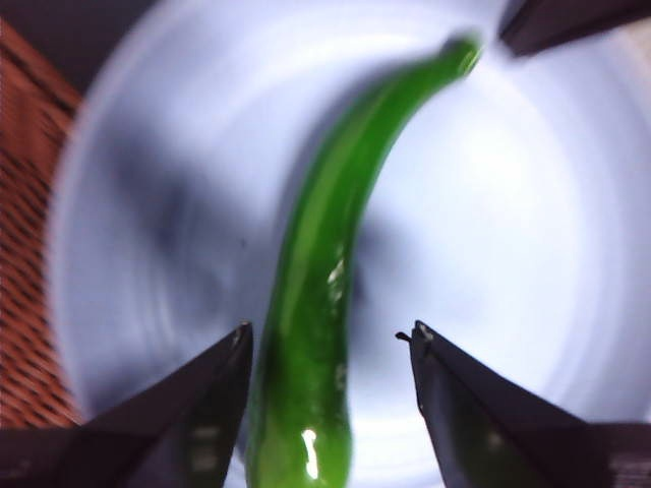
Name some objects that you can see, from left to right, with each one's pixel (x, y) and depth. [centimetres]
1. brown woven basket: [38, 107], 16.9 cm
2. green chili pepper: [300, 435], 13.3 cm
3. white plate: [509, 217], 18.4 cm

